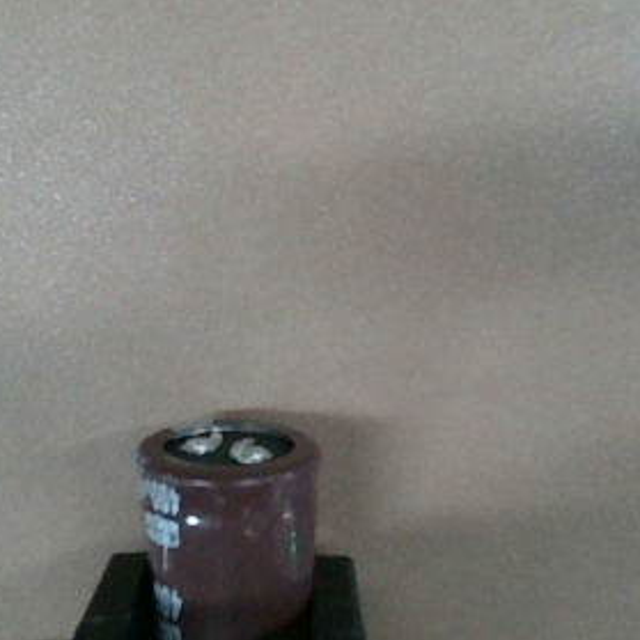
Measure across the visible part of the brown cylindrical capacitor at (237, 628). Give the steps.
Real size ≈ 2.3 cm
Opposite edges: (159, 628), (303, 628)
Size in the image = 303 − 159 = 144 px
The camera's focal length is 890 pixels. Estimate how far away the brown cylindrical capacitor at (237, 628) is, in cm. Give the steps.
Depth = focal length × real size / size in the image = 890 × 2.3 / 144 = 14.2 cm
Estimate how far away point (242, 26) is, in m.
0.158
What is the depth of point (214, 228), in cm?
16.3
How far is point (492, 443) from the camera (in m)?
0.163
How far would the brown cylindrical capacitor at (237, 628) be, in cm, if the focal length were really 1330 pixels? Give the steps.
Depth = focal length × real size / size in the image = 1330 × 2.3 / 144 = 21.2 cm
